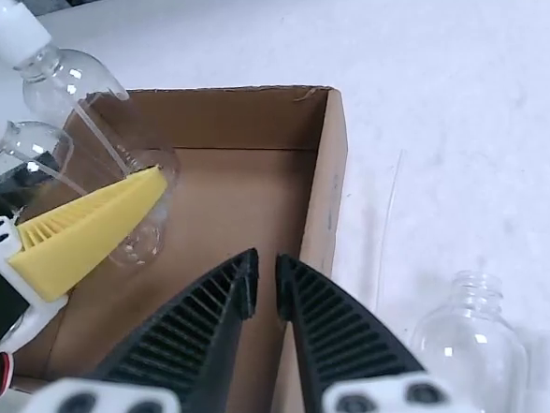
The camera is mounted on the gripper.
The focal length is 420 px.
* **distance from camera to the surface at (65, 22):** 48.7 cm
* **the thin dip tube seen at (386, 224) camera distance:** 27.2 cm
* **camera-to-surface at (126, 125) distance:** 25.5 cm
